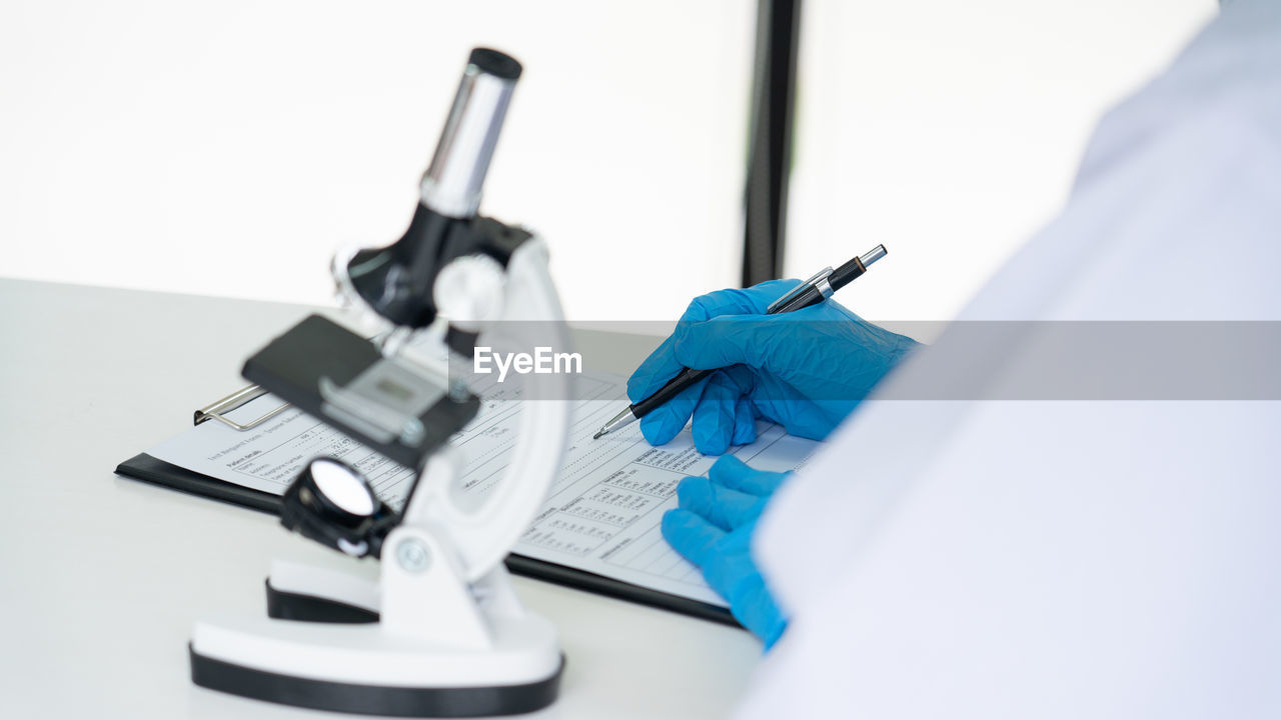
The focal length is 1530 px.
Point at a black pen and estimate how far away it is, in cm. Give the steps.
Position in the image: (782, 304)
Opposite edges: (592, 437), (882, 245)
Size in pixels = √((882 - 592)² + (437 - 245)²) = 348 px
Physical size ≈ 15.4 cm
Depth = focal length · physical size / size in pixels = 1530 · 15.4 / 348 = 67.7 cm
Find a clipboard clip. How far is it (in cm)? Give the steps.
Position in the image: (232, 405)
Opposite edges: (195, 415), (287, 402)
Size in pixels = √((287 - 195)² + (415 - 402)²) = 93 px
Physical size ≈ 4.2 cm
Depth = focal length · physical size / size in pixels = 1530 · 4.2 / 93 = 69.1 cm
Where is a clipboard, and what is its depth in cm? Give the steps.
Position in the image: (269, 504)
Opposite edges: (120, 463), (741, 627)
Size in pixels = √((741 - 120)² + (627 - 463)²) = 642 px
Physical size ≈ 25.7 cm
Depth = focal length · physical size / size in pixels = 1530 · 25.7 / 642 = 61.2 cm
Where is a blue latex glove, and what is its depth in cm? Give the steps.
Position in the image: (764, 368)
Opposite edges: (627, 388), (915, 342)
Size in pixels = √((915 - 627)² + (388 - 342)²) = 292 px
Physical size ≈ 13.0 cm
Depth = focal length · physical size / size in pixels = 1530 · 13.0 / 292 = 68.1 cm
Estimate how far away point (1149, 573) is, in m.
0.451
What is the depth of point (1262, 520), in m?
0.457
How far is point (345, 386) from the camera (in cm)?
48.0
